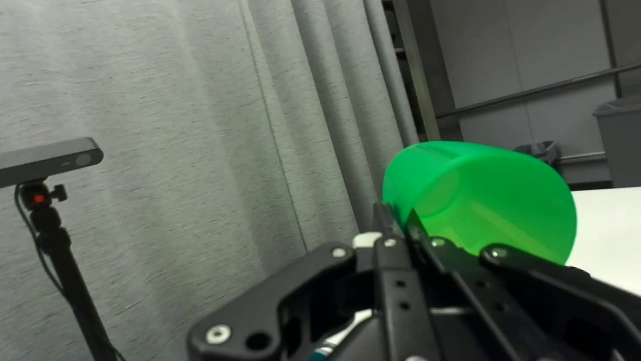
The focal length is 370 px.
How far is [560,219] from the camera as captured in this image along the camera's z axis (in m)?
0.165

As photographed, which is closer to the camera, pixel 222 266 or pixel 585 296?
pixel 585 296

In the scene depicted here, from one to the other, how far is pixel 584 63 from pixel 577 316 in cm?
319.8

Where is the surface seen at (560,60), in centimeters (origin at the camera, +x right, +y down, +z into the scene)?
(174.3, -87.8, 268.6)

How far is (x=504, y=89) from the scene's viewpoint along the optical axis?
298.1cm

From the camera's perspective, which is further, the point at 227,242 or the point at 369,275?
the point at 227,242

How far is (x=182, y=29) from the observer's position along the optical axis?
952 mm

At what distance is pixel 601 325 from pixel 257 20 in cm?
115.1

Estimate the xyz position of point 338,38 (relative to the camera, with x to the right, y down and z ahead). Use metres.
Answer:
(0.061, -0.534, 1.373)

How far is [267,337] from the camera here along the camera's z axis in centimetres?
8.7

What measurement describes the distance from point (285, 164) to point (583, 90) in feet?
8.638

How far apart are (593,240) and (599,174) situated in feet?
8.812

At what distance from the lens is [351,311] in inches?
4.92

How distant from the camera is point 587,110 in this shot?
270.0cm

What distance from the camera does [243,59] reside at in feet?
3.472

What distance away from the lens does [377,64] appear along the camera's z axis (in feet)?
4.574

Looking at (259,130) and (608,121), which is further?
(608,121)
